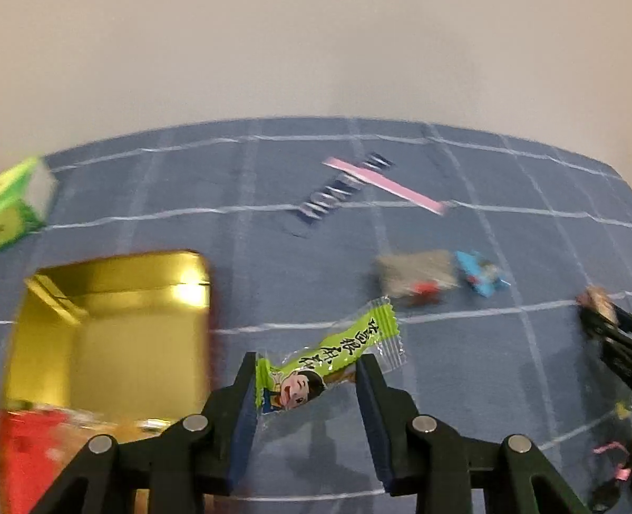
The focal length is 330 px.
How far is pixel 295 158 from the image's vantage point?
0.36m

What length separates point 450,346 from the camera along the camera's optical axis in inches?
9.05

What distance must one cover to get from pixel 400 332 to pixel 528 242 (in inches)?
7.65

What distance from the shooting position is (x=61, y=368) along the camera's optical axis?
0.651 feet

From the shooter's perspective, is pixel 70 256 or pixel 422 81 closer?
pixel 70 256

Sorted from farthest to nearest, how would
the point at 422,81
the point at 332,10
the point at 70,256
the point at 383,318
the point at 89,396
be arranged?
the point at 422,81
the point at 332,10
the point at 70,256
the point at 89,396
the point at 383,318

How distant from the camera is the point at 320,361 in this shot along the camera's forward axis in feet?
0.38

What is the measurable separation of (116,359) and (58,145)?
0.42 metres

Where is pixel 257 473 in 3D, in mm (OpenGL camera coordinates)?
(-37, -138, -172)

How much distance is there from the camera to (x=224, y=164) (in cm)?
35.2

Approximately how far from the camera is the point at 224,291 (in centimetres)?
25.3

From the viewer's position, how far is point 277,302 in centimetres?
24.9

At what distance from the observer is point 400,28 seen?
0.32m

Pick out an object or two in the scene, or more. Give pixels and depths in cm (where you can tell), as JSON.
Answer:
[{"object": "green carton", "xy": [7, 206]}, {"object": "grey wrapped block", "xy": [415, 275], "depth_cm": 23.7}, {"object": "green snack sachet", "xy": [333, 359], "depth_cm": 11.7}, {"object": "open gold-lined tin", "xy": [115, 312], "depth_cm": 23.4}, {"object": "blue-wrapped candy", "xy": [481, 275], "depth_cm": 24.2}, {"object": "blue checked tablecloth", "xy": [473, 386], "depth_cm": 20.9}]

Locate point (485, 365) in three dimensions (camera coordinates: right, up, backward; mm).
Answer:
(134, -83, -219)

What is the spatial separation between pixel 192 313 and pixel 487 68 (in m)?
0.48

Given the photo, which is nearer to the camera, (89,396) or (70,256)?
(89,396)

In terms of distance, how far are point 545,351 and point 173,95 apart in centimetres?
52.1
